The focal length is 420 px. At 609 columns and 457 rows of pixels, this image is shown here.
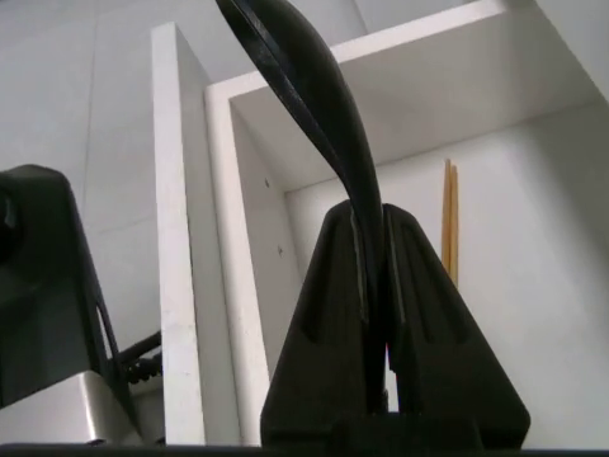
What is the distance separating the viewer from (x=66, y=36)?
1340 millimetres

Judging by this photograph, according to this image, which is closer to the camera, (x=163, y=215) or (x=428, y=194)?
(x=163, y=215)

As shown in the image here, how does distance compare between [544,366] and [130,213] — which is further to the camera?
[130,213]

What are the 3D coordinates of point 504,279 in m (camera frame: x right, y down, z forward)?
(0.154, 0.040, 0.307)

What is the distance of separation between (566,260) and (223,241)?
25.3 cm

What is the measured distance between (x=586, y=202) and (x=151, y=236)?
81.6cm

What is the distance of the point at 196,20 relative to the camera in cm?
117.2

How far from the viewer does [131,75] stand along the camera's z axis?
1.165 meters

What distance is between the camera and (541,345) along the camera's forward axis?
0.280 m

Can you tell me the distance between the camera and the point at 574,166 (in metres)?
0.333

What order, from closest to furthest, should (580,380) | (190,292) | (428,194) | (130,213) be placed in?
(190,292) < (580,380) < (428,194) < (130,213)

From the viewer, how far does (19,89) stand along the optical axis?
128.8 cm

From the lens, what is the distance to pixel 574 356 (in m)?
0.272

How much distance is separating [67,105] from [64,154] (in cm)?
16.8

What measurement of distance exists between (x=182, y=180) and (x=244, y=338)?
0.088 m

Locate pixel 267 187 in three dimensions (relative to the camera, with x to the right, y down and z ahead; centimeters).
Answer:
(-2.9, -3.4, 34.2)

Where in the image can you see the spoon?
[308, 94]

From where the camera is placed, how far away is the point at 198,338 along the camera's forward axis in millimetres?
186
